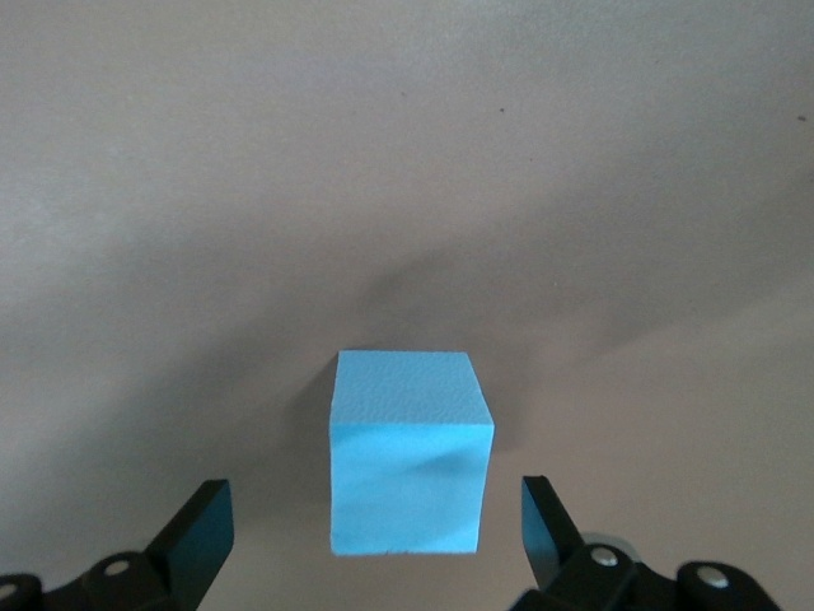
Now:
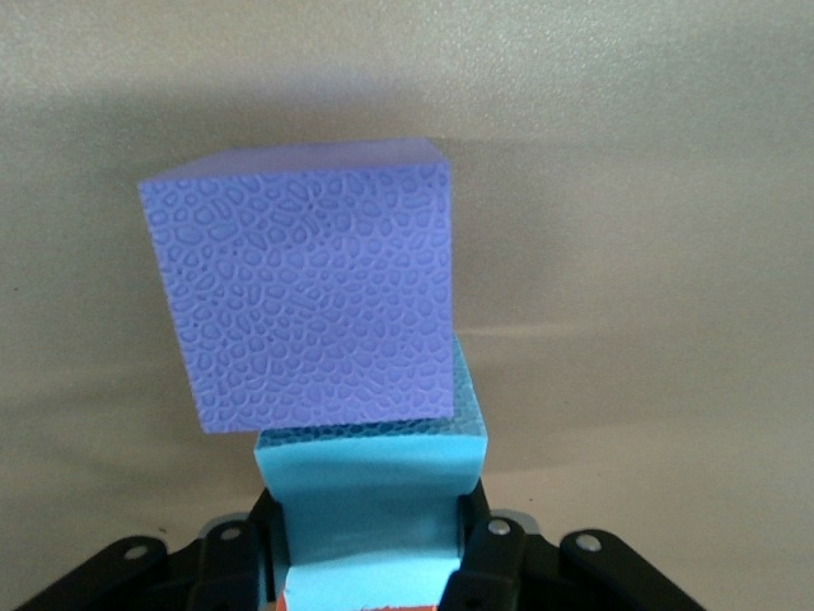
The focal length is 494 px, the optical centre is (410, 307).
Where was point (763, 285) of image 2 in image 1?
out of view
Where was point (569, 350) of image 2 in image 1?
out of view
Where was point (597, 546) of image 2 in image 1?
on the gripper
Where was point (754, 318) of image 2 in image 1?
out of view
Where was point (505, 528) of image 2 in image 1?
on the gripper
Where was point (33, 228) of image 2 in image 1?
out of view
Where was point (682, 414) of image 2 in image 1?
out of view
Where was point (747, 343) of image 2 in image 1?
out of view
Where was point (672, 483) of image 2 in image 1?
out of view
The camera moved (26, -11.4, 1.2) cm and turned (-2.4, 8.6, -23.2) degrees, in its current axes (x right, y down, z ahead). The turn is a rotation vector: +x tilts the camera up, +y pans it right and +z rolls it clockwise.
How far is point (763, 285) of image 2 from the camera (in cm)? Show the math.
Same point in image 1: out of view, so can't triangulate
Depth by eye ≈ 17.6 cm
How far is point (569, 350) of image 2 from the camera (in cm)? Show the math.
Same point in image 1: out of view, so can't triangulate
Depth by eye ≈ 18.3 cm
